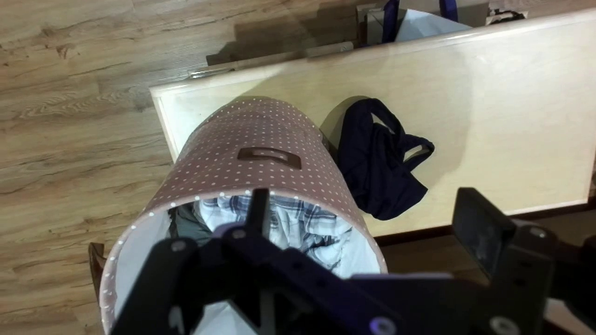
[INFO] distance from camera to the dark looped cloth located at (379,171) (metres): 0.755
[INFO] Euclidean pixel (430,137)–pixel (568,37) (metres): 0.356
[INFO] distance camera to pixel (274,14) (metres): 1.137
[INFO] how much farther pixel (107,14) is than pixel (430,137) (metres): 0.284
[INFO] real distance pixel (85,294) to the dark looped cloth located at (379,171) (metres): 1.525
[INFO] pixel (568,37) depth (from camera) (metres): 0.756
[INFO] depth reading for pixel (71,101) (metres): 1.225
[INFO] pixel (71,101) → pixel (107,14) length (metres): 0.341
